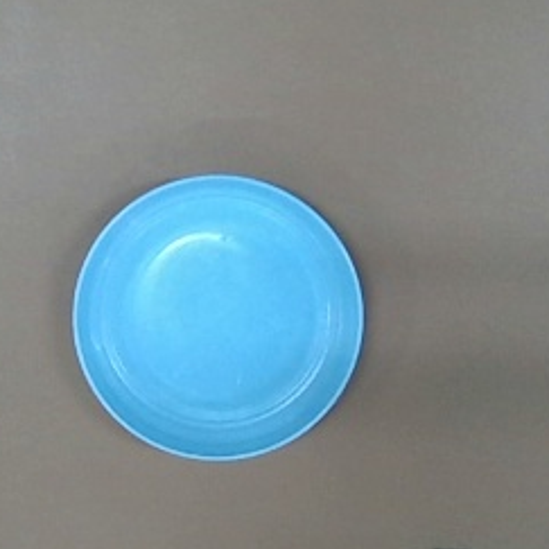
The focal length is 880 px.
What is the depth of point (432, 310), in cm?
63.2
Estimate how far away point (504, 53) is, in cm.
61.1
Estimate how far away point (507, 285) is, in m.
0.63
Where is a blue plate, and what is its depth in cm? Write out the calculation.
Pixel: (215, 299)
Edges: (75, 318), (362, 318)
Apparent size = 362 - 75 = 287 px
True size ≈ 19.9 cm
Distance from the camera = focal length * true size / apparent size = 880 * 19.9 / 287 = 61.0 cm
